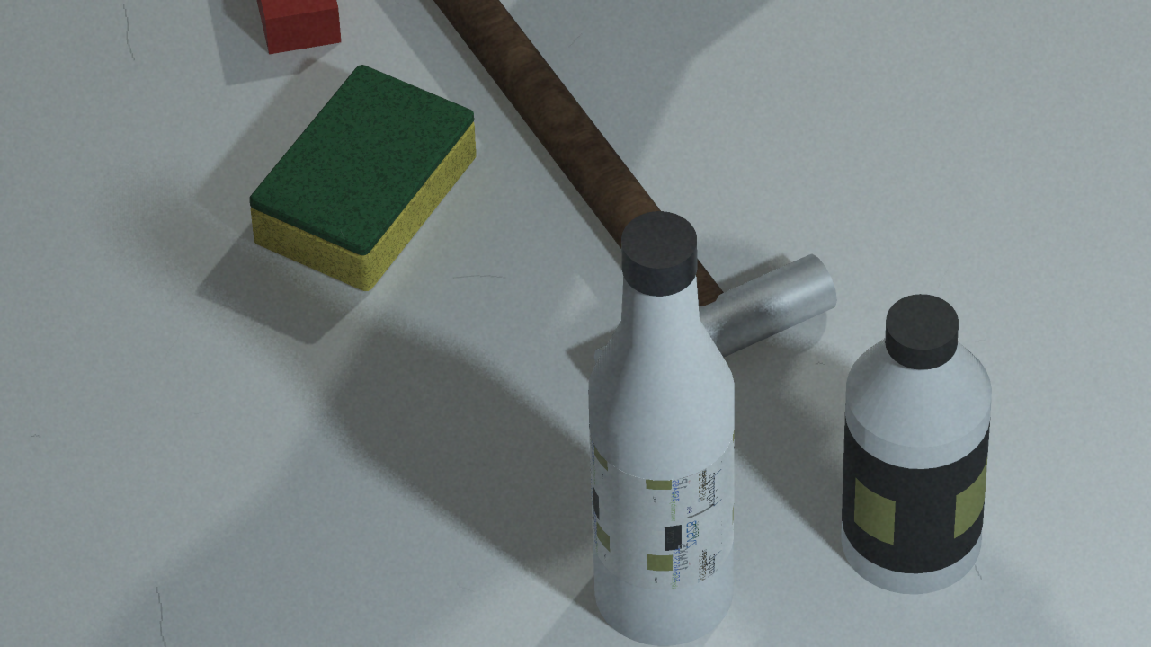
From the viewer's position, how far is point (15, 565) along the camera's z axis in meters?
2.11

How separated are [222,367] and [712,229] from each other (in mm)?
235

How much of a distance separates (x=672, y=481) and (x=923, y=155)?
324 millimetres

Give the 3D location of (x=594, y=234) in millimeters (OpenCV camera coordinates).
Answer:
(9, -41, 2225)

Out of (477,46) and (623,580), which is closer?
(623,580)

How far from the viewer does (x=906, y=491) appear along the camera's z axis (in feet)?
6.68

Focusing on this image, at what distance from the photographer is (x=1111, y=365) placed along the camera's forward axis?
216.9cm

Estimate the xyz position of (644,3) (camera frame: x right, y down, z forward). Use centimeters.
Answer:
(3.3, -15.3, 231.8)

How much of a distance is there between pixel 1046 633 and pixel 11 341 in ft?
1.60

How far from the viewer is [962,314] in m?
2.19

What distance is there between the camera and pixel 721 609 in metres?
2.08

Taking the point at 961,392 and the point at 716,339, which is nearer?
the point at 961,392

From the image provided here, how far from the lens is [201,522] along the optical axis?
212.3 cm

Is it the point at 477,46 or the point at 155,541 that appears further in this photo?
the point at 477,46

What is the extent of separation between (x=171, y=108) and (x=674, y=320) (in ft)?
1.41

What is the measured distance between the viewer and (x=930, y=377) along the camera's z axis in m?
2.00

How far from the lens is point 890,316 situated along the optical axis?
2.00 metres

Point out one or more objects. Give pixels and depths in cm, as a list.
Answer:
- hammer [619,186]: 221.0 cm
- sponge [363,177]: 220.8 cm
